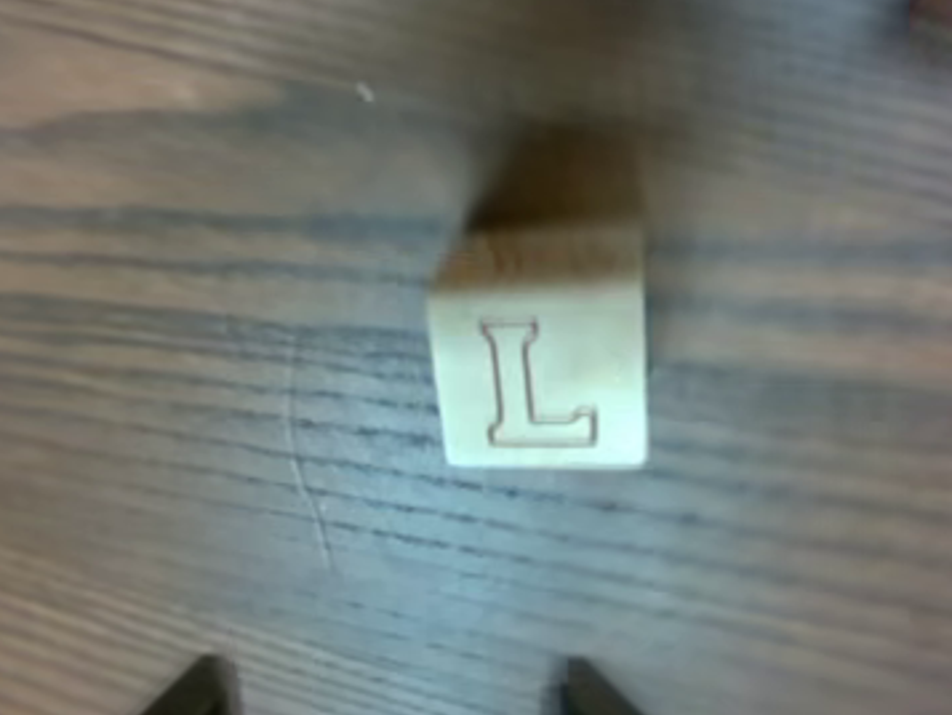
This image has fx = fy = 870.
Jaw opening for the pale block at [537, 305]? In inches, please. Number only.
1.1
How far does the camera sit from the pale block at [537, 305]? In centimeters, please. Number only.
11.8
